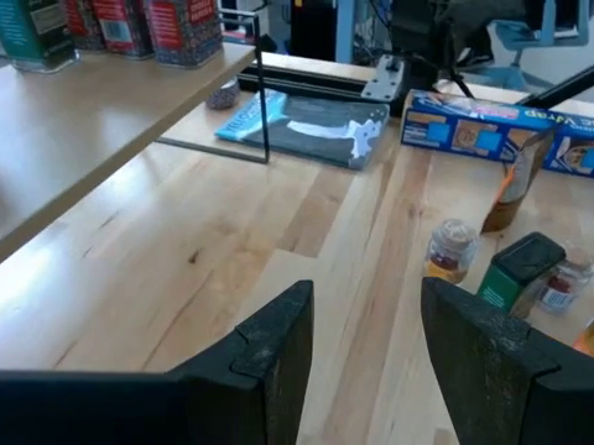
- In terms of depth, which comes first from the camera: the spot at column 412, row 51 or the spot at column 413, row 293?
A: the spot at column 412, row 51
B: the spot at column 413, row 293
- B
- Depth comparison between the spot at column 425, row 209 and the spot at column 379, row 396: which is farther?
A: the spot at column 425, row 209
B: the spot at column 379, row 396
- A
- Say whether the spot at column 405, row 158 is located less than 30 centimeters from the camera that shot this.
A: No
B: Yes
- A
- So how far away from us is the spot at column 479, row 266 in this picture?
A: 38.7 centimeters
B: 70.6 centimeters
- A
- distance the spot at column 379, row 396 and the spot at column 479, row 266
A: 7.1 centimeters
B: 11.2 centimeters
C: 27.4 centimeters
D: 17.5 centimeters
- D
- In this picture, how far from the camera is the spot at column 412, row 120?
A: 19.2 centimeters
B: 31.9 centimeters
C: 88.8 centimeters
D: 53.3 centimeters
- D
